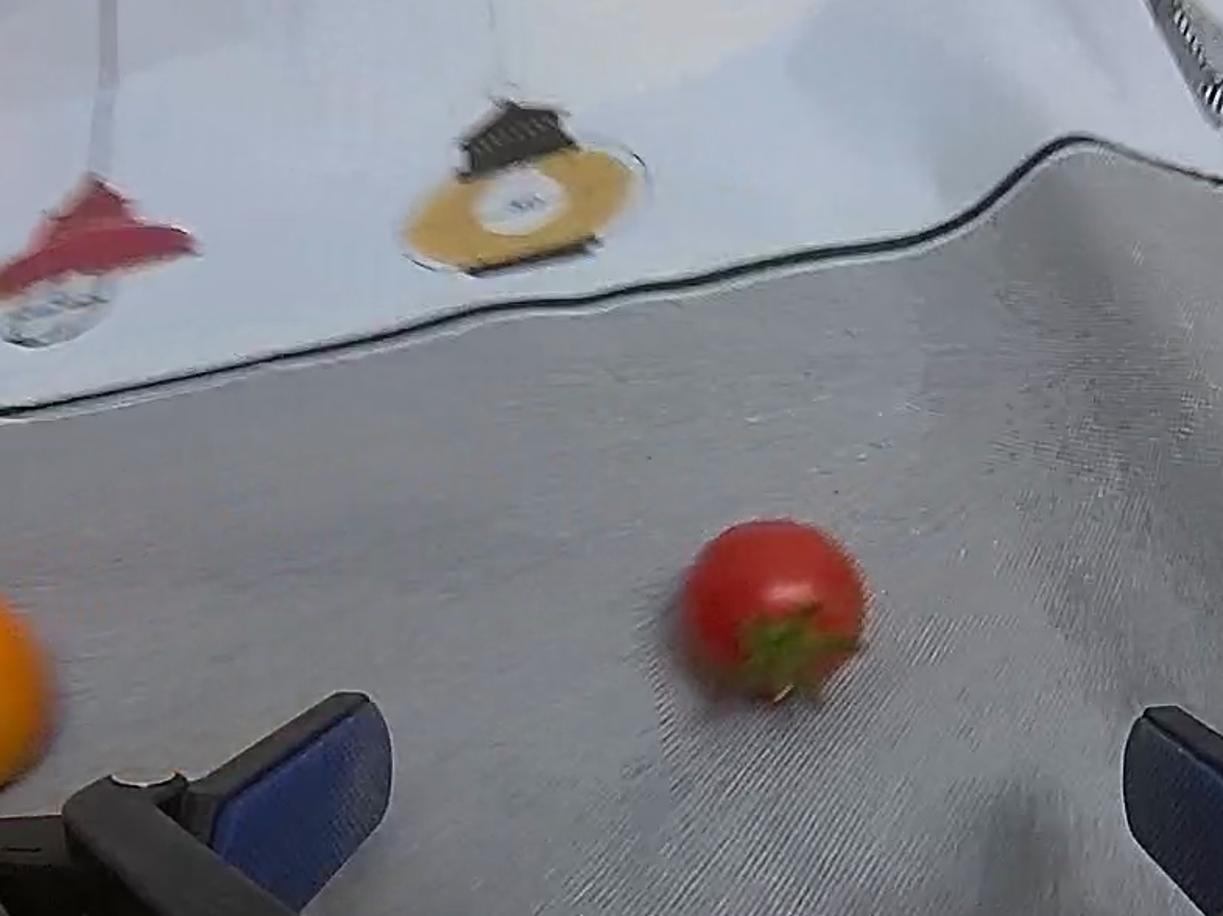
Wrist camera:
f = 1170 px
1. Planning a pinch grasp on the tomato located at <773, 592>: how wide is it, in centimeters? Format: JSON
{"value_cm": 3.0}
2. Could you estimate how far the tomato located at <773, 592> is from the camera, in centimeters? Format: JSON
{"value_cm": 18.5}
